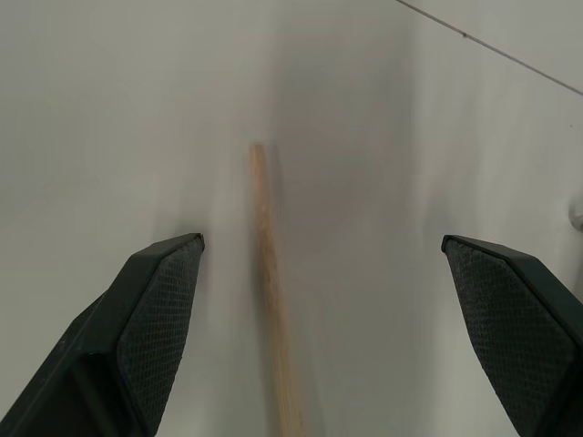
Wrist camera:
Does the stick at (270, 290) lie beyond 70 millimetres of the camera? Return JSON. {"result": true}
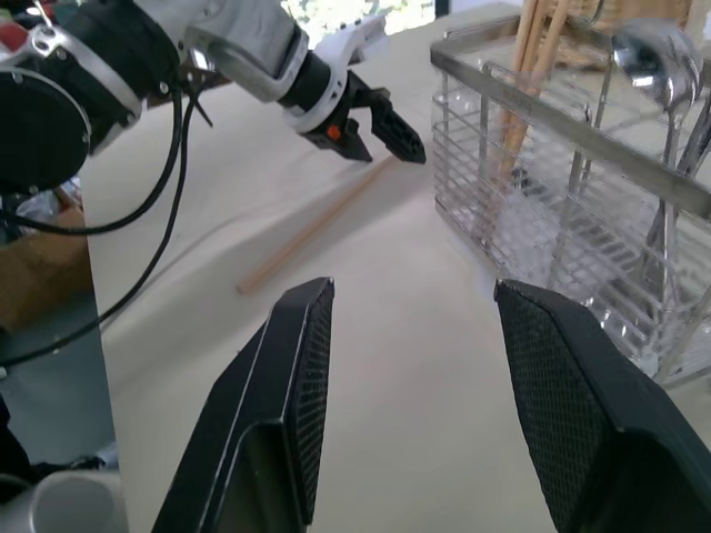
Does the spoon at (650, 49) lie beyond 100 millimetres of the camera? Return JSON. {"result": true}
